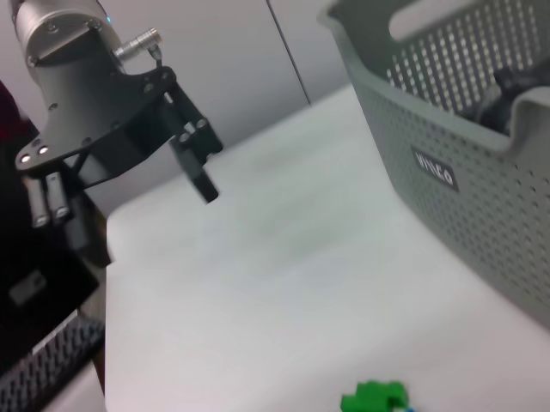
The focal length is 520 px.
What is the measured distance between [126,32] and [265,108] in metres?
0.23

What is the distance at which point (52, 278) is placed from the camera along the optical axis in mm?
777

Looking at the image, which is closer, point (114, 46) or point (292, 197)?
point (114, 46)

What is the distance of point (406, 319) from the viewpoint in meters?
0.39

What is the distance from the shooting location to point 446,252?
16.64 inches

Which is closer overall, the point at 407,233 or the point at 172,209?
the point at 407,233

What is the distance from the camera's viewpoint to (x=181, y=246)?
1.959 feet

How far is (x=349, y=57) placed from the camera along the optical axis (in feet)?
1.31

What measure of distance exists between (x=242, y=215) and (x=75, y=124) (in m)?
0.28

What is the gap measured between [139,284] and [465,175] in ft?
1.26

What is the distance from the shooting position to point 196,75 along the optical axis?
0.78 m

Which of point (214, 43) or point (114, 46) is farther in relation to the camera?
point (214, 43)

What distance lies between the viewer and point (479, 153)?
284mm

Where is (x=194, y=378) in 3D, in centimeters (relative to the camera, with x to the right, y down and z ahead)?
(-7.0, 13.9, 43.1)

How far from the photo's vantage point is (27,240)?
730 mm

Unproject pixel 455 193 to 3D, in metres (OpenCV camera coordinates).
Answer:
(0.116, -0.011, 0.346)

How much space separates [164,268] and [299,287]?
7.29 inches
